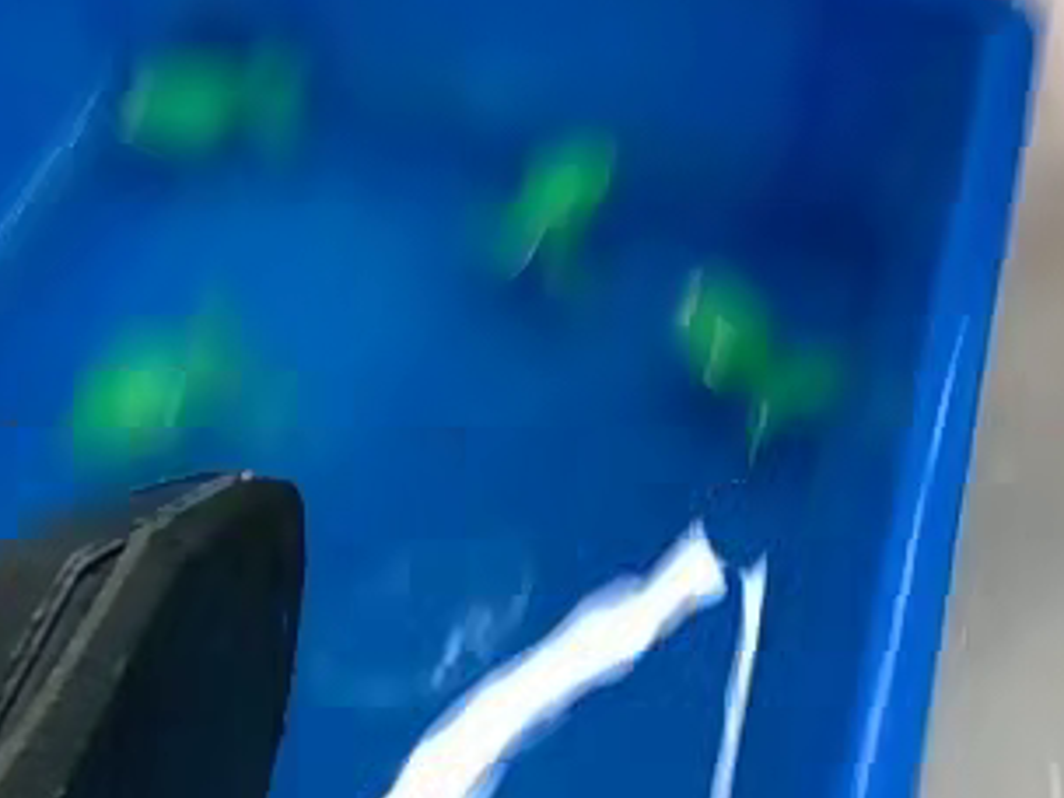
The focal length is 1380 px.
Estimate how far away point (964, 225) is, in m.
0.245
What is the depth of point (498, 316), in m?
0.283
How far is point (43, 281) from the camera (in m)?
0.266
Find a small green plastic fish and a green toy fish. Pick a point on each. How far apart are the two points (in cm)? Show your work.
Small green plastic fish: pixel (554, 211), depth ≈ 29.4 cm
Green toy fish: pixel (194, 103), depth ≈ 28.9 cm
Offset across the image ≈ 7.9 cm
Depth offset = 29.4 − 28.9 = 0.5 cm
Distance = √(offset across the image² + depth offset²) = √(7.9² + 0.5²) = 7.9 cm
